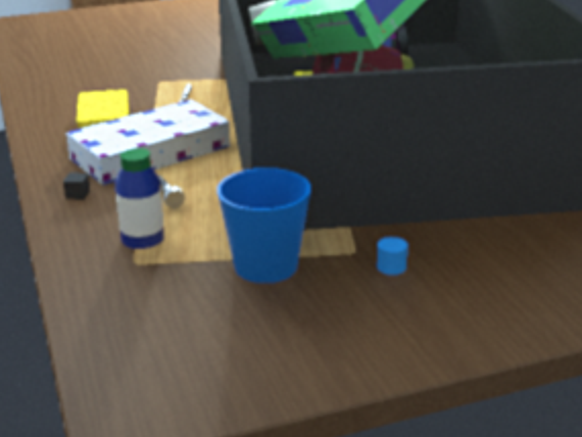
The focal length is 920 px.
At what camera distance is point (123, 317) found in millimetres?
836

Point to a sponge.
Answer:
(101,107)

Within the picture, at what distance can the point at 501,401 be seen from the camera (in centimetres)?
206.1

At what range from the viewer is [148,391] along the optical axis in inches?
29.32

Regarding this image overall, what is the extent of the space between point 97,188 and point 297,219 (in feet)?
1.038

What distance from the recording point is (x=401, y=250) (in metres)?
0.886

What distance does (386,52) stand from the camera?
3.519 feet

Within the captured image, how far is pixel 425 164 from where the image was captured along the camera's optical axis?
0.954 metres

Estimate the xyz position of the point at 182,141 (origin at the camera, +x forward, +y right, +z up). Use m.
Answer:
(1.117, -0.132, 0.094)

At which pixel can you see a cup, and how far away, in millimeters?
(264, 229), 844 millimeters

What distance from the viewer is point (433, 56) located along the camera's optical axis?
1461mm

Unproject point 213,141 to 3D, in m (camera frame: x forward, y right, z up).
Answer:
(1.145, -0.097, 0.096)

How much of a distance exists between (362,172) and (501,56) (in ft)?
1.525

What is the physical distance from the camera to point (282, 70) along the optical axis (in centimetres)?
141.1

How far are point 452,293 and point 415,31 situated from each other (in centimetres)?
74.3

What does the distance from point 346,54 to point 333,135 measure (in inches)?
6.31

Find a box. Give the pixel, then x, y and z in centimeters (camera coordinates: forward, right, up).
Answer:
[150, 131], at (112.0, -17.3, 10.7)
